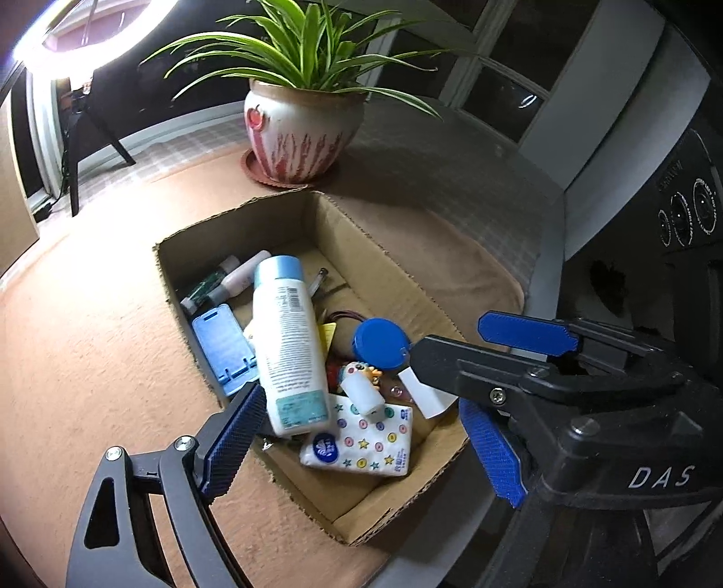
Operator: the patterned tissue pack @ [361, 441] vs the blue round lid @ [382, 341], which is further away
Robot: Ranking the patterned tissue pack @ [361, 441] and the blue round lid @ [382, 341] by depth, the farther comes out as the blue round lid.
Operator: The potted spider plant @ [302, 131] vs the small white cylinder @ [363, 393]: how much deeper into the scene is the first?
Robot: Depth-wise, the potted spider plant @ [302, 131] exceeds the small white cylinder @ [363, 393] by 9.1 centimetres.
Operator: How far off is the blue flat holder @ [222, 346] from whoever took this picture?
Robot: The z-distance from the camera to the blue flat holder @ [222, 346] is 21.8 centimetres.
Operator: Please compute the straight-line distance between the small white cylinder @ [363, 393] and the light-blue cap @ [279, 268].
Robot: The direct distance between the small white cylinder @ [363, 393] and the light-blue cap @ [279, 268] works out to 12.7 centimetres.
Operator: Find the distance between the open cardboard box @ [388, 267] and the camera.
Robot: Looking through the camera, the open cardboard box @ [388, 267] is about 26.6 centimetres away.
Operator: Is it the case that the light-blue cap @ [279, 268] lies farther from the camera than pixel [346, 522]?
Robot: yes
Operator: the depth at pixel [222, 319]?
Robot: In camera coordinates, pixel [222, 319] has a depth of 23.3 centimetres.
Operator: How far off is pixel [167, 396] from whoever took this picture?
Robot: The distance between the lens and pixel [167, 396] is 19.0 centimetres.
